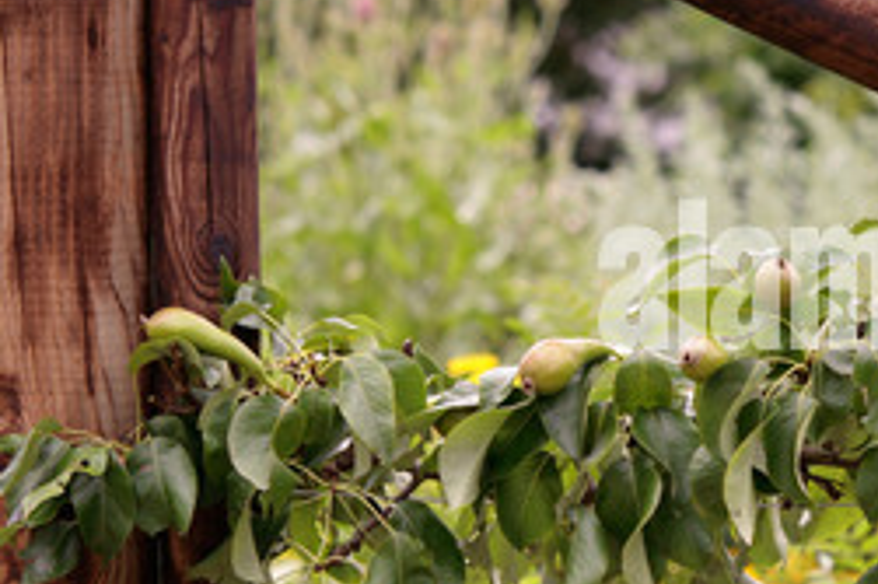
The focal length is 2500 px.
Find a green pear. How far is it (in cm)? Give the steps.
Location: (204, 340)
Edges: (152, 316), (267, 372)
Apparent size = √((267 − 152)² + (372 − 316)²) = 128 px
Physical size ≈ 6.1 cm
Depth = focal length × physical size / apparent size = 2500 × 6.1 / 128 = 119.1 cm
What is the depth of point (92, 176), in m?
1.222
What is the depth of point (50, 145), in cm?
121.6
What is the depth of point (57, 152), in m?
1.216
